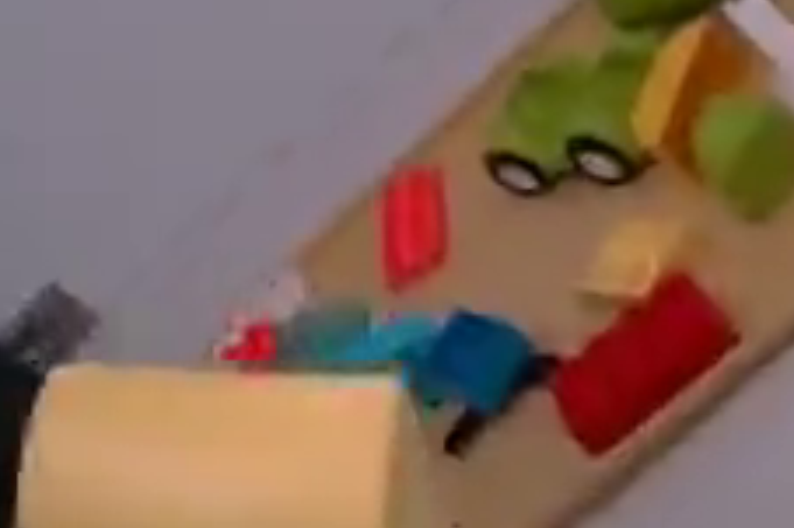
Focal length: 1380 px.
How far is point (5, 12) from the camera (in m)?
0.731
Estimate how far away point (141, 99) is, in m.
0.776
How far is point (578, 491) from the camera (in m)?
0.467
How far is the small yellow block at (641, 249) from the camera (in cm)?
49.9
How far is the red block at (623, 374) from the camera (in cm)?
46.7
